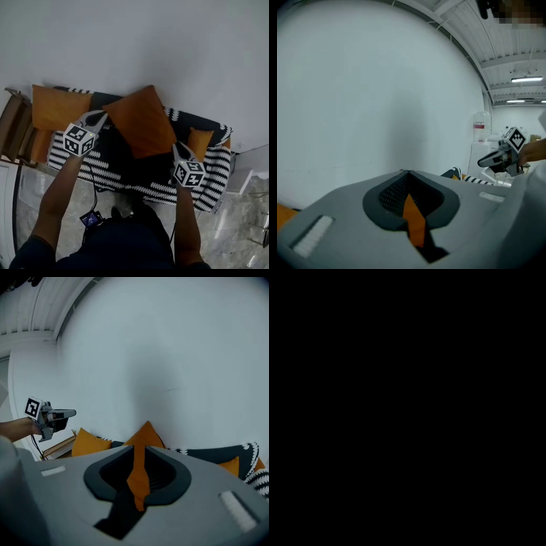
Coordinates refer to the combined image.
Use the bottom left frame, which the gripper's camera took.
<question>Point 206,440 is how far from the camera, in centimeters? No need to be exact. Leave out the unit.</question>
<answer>34</answer>
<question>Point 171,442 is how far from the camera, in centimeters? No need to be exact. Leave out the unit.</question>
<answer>47</answer>
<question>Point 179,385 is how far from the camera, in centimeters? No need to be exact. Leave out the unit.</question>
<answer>34</answer>
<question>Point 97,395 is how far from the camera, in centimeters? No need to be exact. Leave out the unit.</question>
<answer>71</answer>
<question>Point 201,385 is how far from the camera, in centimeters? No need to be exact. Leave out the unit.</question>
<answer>29</answer>
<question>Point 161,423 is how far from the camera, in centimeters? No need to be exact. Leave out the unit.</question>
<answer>47</answer>
